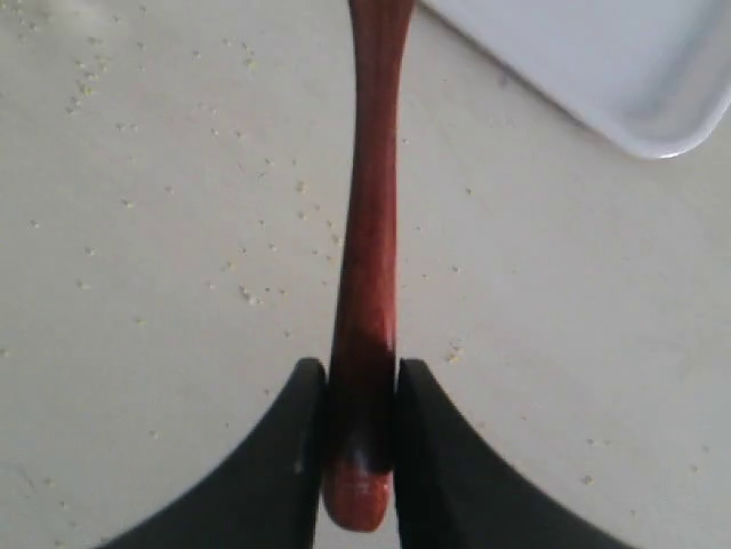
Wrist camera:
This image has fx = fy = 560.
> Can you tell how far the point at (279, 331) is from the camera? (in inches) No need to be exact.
8 inches
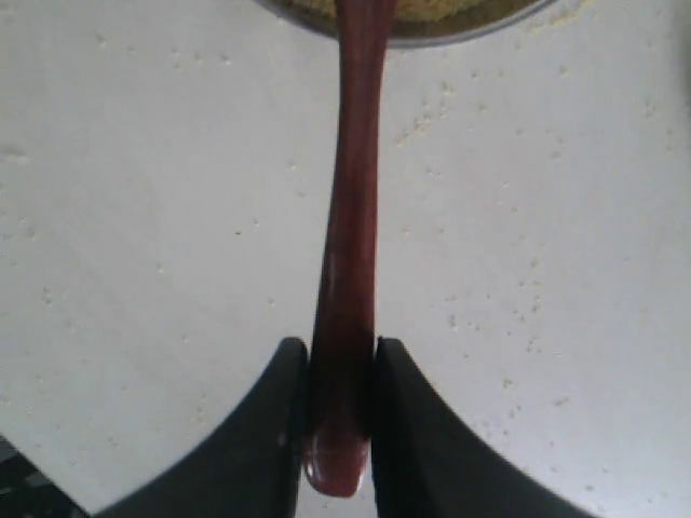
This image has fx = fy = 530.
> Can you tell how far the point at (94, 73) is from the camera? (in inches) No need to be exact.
7 inches
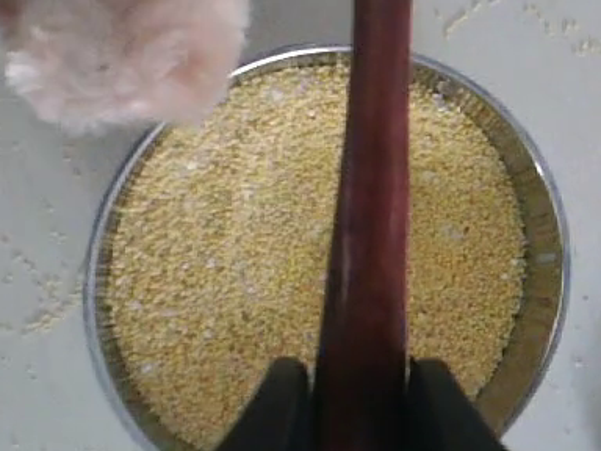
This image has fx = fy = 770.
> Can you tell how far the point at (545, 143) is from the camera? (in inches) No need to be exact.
11 inches
